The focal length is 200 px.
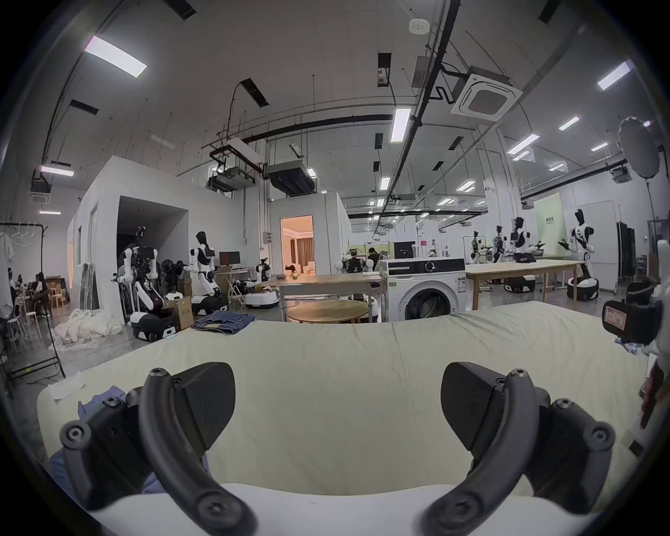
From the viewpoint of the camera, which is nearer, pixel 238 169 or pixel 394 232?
pixel 238 169

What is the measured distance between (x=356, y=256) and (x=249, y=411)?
101.43 inches

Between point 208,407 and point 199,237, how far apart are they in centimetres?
394.3

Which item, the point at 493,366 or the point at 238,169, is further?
the point at 238,169

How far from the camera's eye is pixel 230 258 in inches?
193.99

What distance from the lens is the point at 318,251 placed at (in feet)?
20.962

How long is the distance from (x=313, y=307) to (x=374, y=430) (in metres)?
1.613

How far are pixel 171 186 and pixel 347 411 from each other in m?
5.289

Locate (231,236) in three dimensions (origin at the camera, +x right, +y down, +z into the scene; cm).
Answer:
(-320.5, -98.4, 554.8)

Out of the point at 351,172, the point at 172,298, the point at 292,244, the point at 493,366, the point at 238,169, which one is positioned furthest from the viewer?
the point at 351,172

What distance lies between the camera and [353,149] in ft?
22.745

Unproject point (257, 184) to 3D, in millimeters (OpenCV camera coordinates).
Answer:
(-2546, -2744, 5789)

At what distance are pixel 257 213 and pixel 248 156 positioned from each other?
84.83 inches

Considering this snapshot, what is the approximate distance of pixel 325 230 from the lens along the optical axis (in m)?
6.349

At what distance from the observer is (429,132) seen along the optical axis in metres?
5.519

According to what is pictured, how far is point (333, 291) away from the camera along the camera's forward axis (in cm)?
148.9

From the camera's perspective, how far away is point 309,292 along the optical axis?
4.985 feet

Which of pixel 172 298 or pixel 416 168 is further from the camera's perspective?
pixel 416 168

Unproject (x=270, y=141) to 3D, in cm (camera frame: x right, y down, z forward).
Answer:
(-224.6, -438.6, 574.5)

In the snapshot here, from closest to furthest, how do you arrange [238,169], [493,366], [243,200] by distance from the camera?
[493,366], [238,169], [243,200]

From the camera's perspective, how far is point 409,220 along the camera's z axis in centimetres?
784.6

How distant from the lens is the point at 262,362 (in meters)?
0.547

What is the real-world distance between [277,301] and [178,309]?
2.015 m
